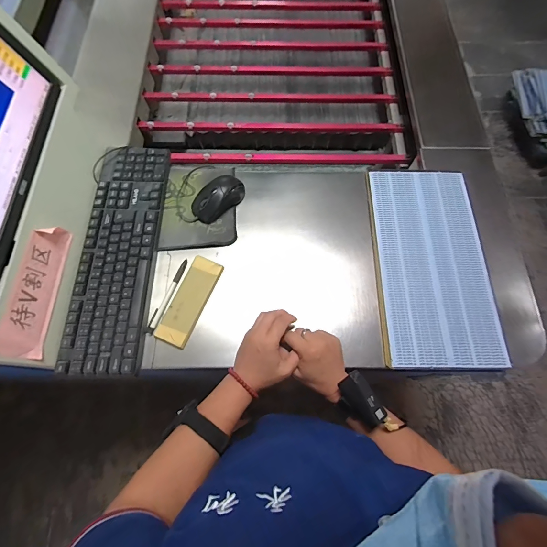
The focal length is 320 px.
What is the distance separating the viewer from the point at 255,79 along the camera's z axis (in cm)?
107.4

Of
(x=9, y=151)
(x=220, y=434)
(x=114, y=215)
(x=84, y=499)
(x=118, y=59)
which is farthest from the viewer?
(x=84, y=499)

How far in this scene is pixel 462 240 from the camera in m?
0.591

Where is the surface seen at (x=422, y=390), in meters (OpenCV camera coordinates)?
(0.639, 0.504, 1.380)

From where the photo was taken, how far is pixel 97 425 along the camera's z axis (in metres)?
1.321

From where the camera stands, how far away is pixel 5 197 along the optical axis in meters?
0.458

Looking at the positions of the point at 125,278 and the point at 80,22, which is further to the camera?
the point at 80,22

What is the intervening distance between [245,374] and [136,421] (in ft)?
3.726

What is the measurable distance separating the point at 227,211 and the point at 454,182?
0.447 meters

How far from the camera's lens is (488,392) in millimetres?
1384

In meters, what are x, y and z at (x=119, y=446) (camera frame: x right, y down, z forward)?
(-0.634, 0.713, 1.327)

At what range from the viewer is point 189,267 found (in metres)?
0.564

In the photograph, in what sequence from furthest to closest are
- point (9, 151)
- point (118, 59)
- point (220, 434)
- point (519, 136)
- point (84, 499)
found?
point (519, 136)
point (84, 499)
point (118, 59)
point (9, 151)
point (220, 434)

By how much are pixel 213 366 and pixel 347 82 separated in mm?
1026

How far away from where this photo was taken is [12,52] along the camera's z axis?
0.491 meters

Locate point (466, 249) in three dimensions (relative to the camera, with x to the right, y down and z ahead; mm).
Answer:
(352, -44, 586)

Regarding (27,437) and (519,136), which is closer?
(27,437)

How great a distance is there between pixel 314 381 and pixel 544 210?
2.019 meters

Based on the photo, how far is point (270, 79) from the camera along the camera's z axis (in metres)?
1.078

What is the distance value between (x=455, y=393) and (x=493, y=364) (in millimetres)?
1050

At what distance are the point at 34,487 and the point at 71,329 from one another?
1.278 meters

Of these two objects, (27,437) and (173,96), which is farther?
(27,437)

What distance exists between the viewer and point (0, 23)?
0.482 meters
